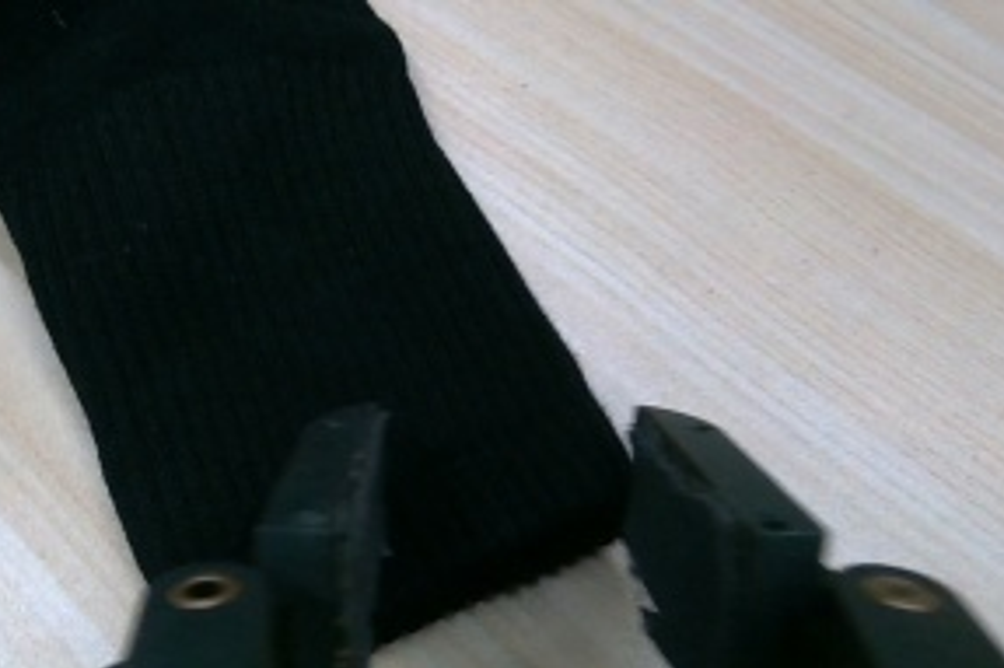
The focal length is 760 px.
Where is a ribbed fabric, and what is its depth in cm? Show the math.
Position in the image: (274, 274)
Edge pixels: (63, 360), (445, 162)
Span in the image = sqrt((445 - 63)**2 + (360 - 162)**2) = 430 px
Real span ~ 6.6 cm
Depth = focal length * real span / span in the image = 760 * 6.6 / 430 = 11.7 cm
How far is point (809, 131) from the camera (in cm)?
14.5
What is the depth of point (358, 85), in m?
0.132
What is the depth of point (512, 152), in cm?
14.2
